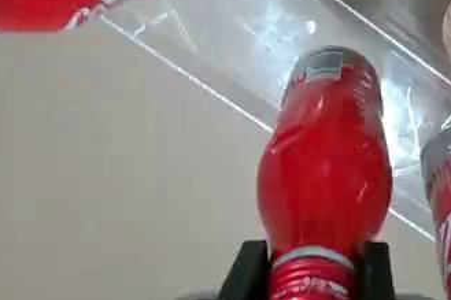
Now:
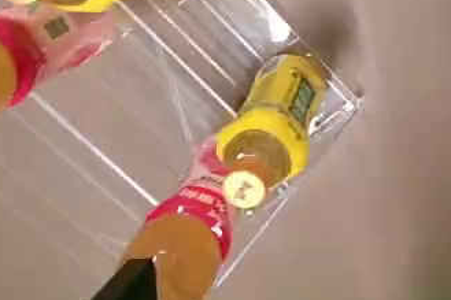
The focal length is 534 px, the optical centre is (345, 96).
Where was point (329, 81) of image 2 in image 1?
out of view
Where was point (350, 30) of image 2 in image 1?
out of view
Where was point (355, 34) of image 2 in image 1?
out of view
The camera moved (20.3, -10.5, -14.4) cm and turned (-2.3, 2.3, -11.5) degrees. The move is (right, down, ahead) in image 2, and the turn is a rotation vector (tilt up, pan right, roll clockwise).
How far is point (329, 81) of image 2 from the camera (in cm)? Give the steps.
In image 1: out of view, so can't triangulate
Estimated depth ≈ 55.5 cm
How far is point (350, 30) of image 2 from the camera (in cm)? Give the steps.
In image 1: out of view, so can't triangulate
Estimated depth ≈ 53.5 cm
